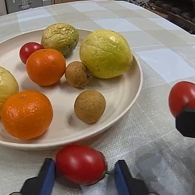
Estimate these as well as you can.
Question: Tell me how far into the scene the red tomato at [81, 164] sits, measured from the camera.
1. 0.166 metres
2. 0.233 metres
3. 0.118 metres
4. 0.084 metres
Answer: 3. 0.118 metres

Question: Camera-wise, the spot at pixel [78, 187] or the spot at pixel [126, 21], which is closer?
1. the spot at pixel [126, 21]
2. the spot at pixel [78, 187]
Answer: 2. the spot at pixel [78, 187]

Question: camera distance: the spot at pixel [92, 106] less than the spot at pixel [194, 31]?
1. Yes
2. No
Answer: 1. Yes

